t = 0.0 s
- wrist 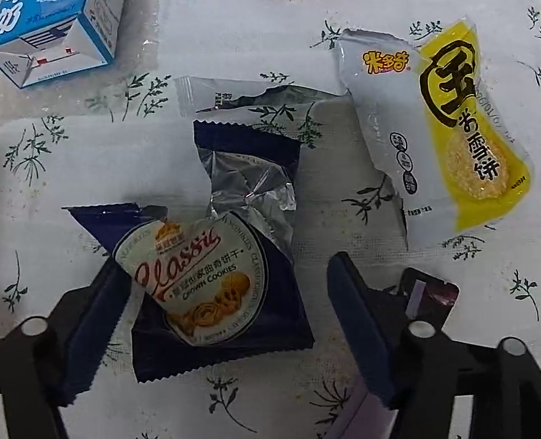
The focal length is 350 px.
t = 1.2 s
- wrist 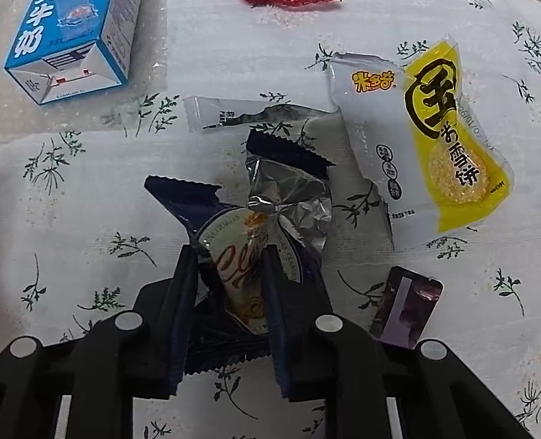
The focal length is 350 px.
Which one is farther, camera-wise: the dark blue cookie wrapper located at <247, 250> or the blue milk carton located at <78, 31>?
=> the blue milk carton
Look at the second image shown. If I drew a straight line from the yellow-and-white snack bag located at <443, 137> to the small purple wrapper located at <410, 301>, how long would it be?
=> about 81mm
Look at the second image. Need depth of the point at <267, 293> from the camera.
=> about 94mm
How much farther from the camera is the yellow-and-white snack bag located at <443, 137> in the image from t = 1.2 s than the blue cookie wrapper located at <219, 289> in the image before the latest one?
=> 40mm
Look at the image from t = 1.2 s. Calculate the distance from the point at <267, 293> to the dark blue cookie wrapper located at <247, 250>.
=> about 22mm
